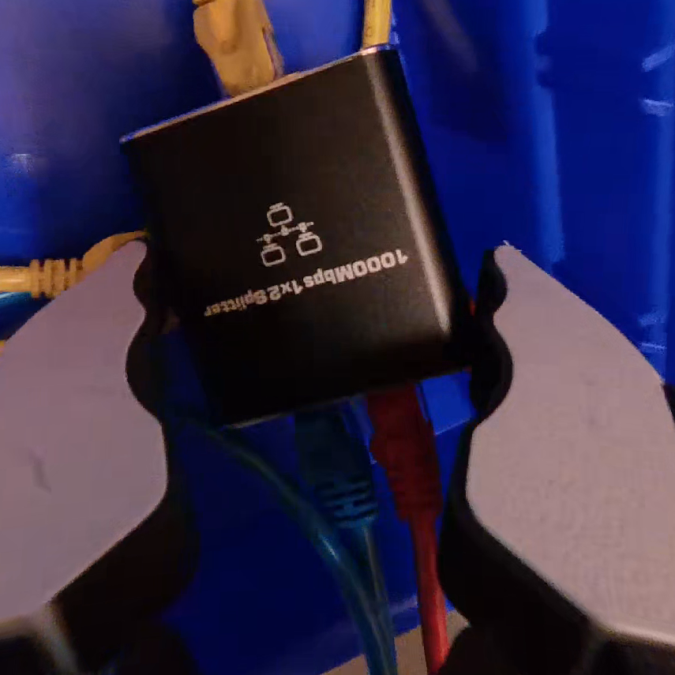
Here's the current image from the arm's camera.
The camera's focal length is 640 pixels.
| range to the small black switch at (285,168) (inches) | 4.3 |
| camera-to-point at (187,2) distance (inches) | 5.2 |
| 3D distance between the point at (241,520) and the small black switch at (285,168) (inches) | 5.1 |
